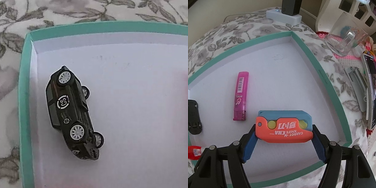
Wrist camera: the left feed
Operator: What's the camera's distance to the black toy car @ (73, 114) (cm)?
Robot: 12.4 cm.
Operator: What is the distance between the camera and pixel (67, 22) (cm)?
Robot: 22.1 cm.
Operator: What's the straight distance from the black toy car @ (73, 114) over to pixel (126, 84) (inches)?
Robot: 2.8 in.
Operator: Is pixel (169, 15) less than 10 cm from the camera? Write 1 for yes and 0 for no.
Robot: 0
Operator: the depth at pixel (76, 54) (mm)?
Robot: 192 mm.
